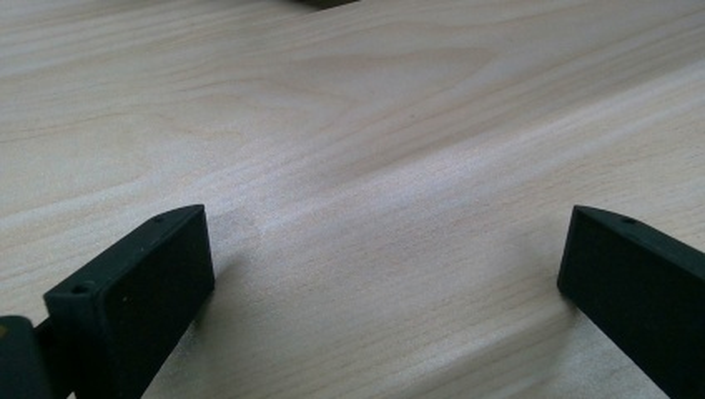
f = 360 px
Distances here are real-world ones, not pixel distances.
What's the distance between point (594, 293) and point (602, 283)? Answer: It's about 4 mm.
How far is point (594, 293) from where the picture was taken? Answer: 96 mm, roughly.
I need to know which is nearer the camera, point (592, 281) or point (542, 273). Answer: I'd say point (592, 281).
